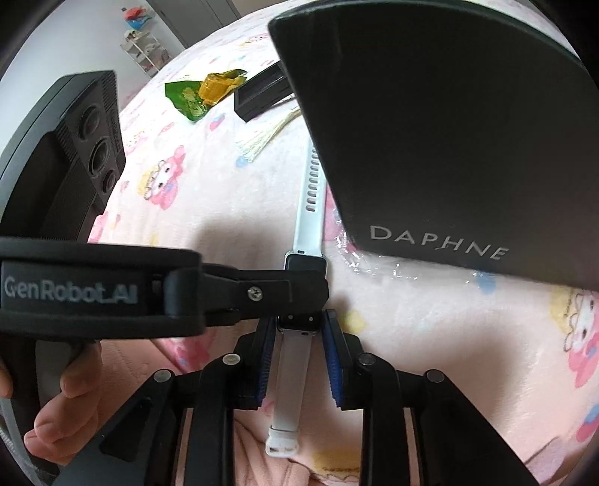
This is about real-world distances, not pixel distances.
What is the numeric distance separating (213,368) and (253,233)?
101 millimetres

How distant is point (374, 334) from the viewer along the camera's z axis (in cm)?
11.1

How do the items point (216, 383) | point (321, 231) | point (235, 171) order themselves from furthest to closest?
1. point (235, 171)
2. point (321, 231)
3. point (216, 383)

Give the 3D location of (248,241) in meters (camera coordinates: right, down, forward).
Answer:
(-0.033, -0.010, 0.155)

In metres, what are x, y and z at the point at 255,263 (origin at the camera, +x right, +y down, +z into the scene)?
(-0.026, 0.005, 0.148)

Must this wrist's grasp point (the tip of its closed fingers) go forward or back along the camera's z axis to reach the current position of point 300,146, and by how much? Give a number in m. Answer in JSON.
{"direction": "forward", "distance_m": 0.038}

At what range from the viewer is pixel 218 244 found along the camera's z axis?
0.539 feet

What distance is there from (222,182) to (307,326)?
138mm

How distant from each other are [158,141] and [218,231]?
24.9cm

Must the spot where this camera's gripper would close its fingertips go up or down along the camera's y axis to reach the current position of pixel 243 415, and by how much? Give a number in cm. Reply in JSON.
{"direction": "down", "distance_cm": 7.2}

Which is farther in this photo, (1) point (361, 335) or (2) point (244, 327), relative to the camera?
(2) point (244, 327)

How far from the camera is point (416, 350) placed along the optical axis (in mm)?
100

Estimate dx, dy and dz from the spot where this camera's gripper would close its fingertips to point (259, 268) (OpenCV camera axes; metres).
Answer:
(-0.024, -0.029, 0.016)

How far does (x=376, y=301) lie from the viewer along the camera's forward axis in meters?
0.116

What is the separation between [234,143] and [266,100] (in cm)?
5.8

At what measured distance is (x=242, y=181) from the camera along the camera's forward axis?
0.176 meters

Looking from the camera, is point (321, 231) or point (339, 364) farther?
point (321, 231)

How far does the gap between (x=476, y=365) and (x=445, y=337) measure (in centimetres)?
2.6

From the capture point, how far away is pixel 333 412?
105 millimetres

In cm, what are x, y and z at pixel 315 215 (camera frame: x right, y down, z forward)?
(1.2, -2.5, 14.2)

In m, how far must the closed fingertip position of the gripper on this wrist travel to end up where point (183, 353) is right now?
0.103

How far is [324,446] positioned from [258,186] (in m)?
0.181

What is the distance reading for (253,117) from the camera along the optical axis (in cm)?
20.4

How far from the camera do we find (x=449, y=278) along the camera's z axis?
10.4 cm

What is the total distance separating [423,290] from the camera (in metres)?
0.108

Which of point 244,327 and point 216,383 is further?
point 244,327

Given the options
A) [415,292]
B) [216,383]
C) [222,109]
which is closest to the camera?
[216,383]
